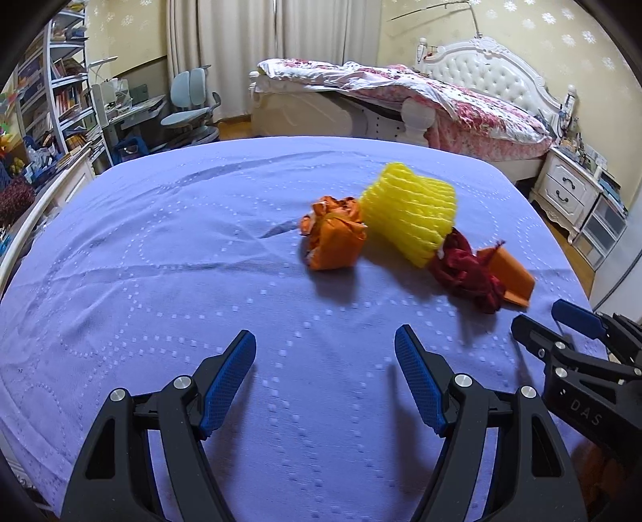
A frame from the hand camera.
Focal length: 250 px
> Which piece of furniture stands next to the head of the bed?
A white nightstand with drawers stands next to the head of the bed.
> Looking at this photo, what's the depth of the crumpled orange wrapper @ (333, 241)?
roughly 14.2 cm
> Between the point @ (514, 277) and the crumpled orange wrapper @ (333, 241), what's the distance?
roughly 13.4 cm
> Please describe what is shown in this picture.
The picture shows several small orange, yellow and dark red items on a cloth-covered surface in a bedroom, with black and blue gripper jaws in the foreground.
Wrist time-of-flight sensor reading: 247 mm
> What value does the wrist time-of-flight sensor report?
247 mm
